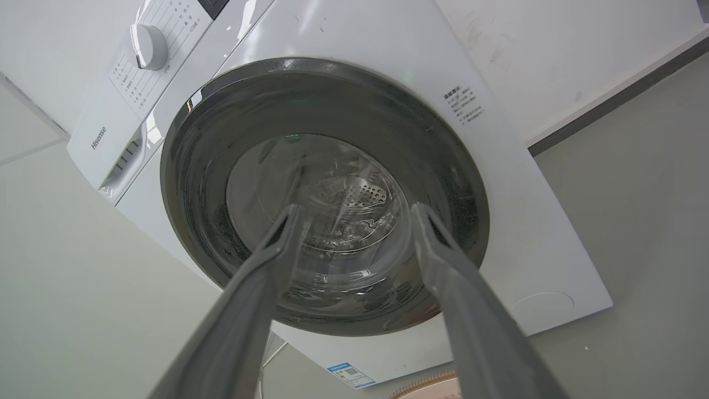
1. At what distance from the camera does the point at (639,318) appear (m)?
0.435
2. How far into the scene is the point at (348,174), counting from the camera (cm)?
45.2
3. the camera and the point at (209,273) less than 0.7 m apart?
yes
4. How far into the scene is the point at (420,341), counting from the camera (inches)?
22.5
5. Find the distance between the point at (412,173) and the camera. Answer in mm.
351
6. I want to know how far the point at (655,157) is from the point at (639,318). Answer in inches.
16.3
